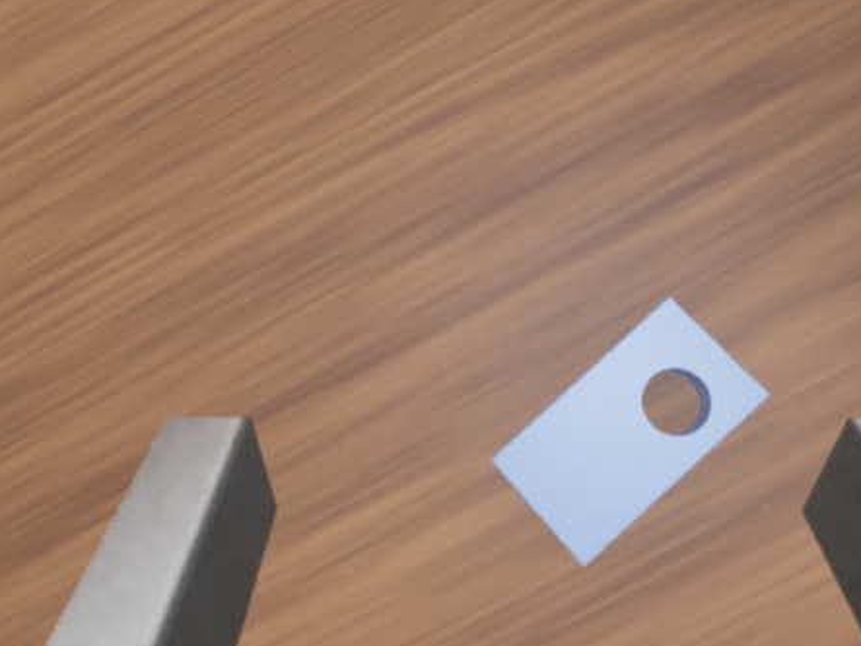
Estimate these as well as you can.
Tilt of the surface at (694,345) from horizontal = 0 deg
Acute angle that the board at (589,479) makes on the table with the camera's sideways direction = 41 deg
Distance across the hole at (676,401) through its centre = 0.02 meters
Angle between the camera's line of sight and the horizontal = 76 deg
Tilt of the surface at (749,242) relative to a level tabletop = 0 deg
